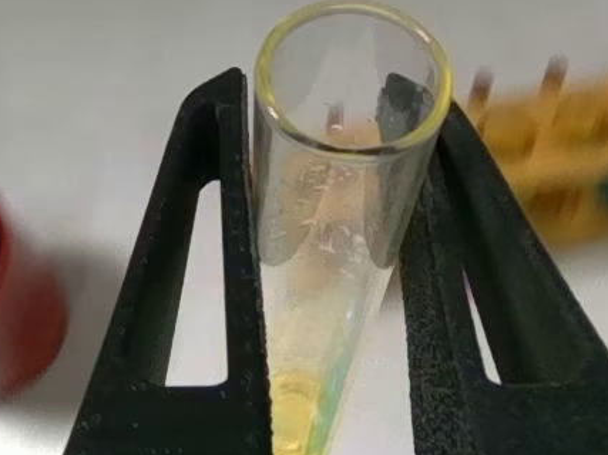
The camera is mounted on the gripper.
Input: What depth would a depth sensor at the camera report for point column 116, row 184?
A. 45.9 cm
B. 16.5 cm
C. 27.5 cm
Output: A.
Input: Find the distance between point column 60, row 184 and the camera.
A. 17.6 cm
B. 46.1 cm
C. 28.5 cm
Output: B.
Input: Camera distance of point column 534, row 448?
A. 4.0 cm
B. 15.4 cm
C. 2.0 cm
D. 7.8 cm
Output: D.
